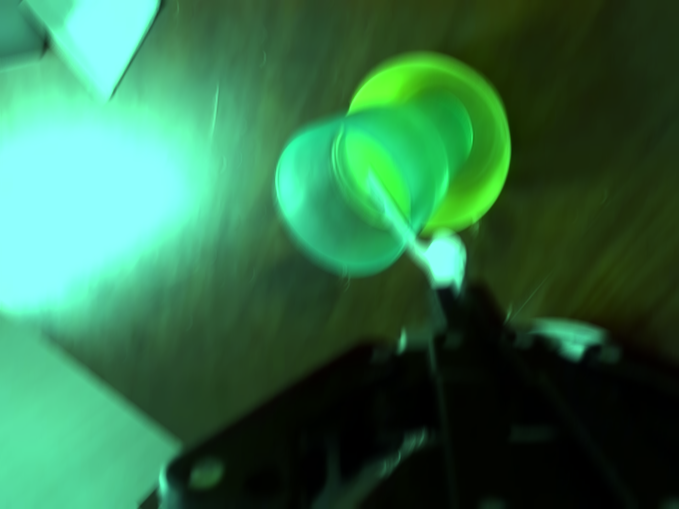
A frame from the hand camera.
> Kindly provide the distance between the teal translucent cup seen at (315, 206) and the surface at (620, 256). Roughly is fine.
About 0.23 metres, straight-line.
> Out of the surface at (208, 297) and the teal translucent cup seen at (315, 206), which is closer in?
The teal translucent cup seen at (315, 206) is nearer the lens.
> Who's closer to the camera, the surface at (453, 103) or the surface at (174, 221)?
It looks like the surface at (453, 103) is nearer.
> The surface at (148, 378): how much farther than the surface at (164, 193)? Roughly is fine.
0.22 metres more distance.
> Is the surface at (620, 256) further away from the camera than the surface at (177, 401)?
Nope
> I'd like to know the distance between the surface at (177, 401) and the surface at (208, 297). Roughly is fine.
About 0.24 metres, straight-line.
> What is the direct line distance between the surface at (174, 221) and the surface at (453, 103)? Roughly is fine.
approx 0.37 metres
